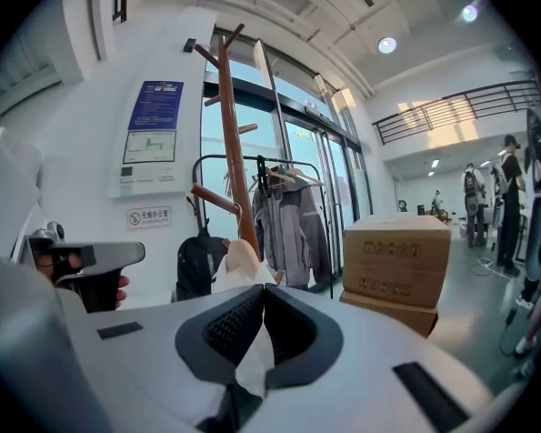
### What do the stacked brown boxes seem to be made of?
They seem to be made of cardboard.

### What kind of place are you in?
An indoor workspace with large windows

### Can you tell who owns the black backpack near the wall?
No, I can't tell who owns the backpack from what I see.

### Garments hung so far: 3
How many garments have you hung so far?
3 garments

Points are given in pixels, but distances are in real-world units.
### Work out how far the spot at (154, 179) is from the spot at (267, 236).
Going straight from the spot at (154, 179) to the spot at (267, 236) covers 82.1 cm.

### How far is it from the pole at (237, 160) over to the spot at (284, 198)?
A string stretched from the pole at (237, 160) to the spot at (284, 198) would measure 68.7 cm.

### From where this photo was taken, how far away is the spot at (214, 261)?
The image puts the spot at (214, 261) at a depth of 63.3 cm.

